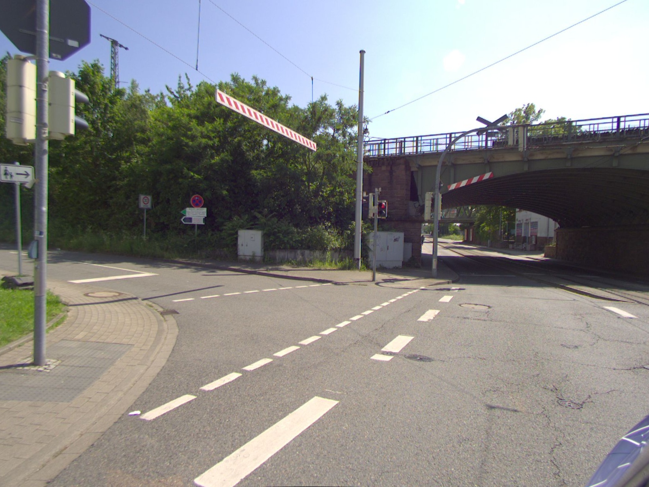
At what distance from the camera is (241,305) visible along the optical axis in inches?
333

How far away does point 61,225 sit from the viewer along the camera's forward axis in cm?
2257

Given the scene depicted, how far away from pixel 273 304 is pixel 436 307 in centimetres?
371

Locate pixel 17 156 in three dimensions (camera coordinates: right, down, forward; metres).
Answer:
(-22.28, -6.04, 28.40)

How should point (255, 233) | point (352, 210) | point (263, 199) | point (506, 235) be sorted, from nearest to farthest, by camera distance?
point (255, 233)
point (263, 199)
point (352, 210)
point (506, 235)

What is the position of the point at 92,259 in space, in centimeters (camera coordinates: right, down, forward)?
(-972, 66, 1653)

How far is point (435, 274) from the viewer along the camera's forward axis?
1706 cm

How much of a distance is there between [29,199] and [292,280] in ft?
73.3

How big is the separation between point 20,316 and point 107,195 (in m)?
19.9

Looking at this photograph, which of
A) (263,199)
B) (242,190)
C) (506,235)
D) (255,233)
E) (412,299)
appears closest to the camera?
(412,299)

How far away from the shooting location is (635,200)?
78.1 ft

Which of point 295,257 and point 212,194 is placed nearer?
point 295,257

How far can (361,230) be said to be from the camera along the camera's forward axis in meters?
19.7

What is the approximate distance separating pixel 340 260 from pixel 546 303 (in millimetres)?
9590

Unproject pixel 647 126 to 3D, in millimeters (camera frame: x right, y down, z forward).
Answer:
(14439, -5027, 18501)

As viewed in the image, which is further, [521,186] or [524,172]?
[521,186]

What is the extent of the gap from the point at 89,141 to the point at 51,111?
69.5 ft

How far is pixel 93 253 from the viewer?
19.8 meters

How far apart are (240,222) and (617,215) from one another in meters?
26.3

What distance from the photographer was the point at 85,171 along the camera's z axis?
22124 millimetres

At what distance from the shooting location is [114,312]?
22.9 feet

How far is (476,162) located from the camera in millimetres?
20900
